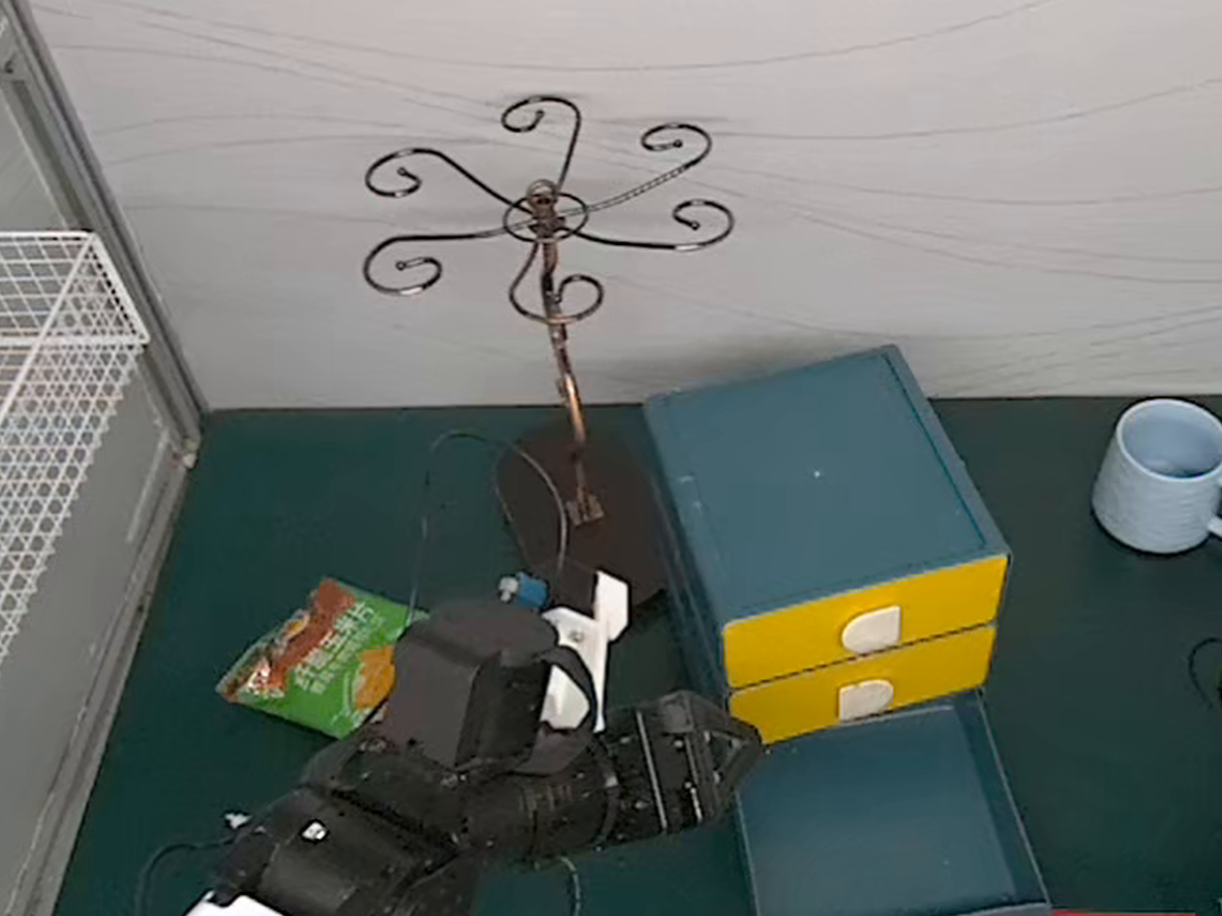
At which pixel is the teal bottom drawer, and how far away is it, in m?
(869, 848), 0.958 m
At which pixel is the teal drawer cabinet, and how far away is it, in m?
(837, 556), 0.851 m
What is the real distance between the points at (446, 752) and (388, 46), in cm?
63.8
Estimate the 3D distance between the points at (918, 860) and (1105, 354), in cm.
49.5
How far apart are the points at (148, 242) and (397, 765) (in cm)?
72.3
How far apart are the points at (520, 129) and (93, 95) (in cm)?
32.9
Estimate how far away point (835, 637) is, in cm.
84.8
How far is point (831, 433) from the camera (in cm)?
91.7
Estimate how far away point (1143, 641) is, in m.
0.94
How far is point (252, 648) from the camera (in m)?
1.04
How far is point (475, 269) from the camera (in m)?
0.86
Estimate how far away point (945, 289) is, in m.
1.20
